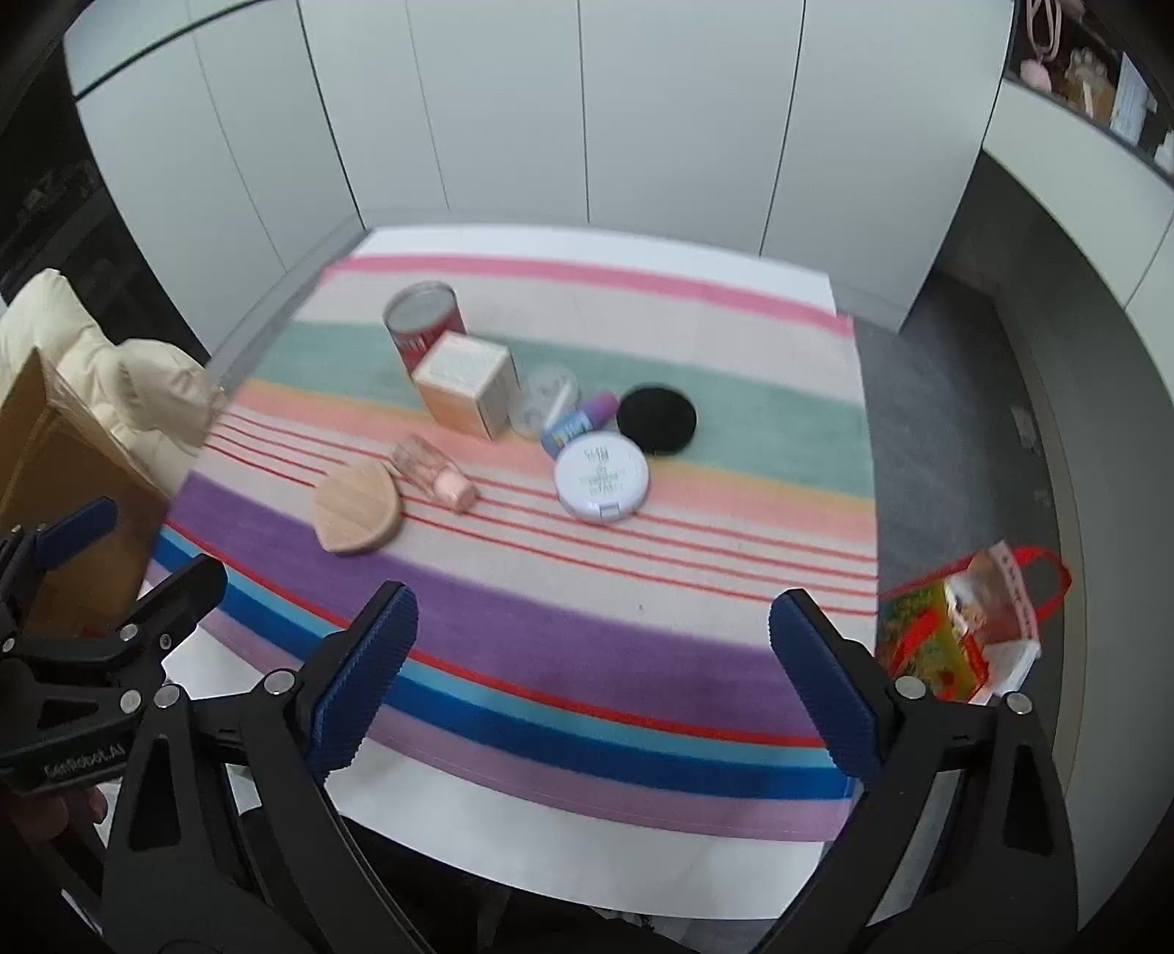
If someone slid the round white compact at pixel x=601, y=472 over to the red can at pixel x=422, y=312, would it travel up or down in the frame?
up

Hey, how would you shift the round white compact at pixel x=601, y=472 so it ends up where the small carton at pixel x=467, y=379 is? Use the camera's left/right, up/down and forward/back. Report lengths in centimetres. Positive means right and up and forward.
-8.2, +5.7, -0.4

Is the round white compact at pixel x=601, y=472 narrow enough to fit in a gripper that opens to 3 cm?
no

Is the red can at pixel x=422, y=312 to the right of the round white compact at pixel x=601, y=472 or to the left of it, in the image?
left

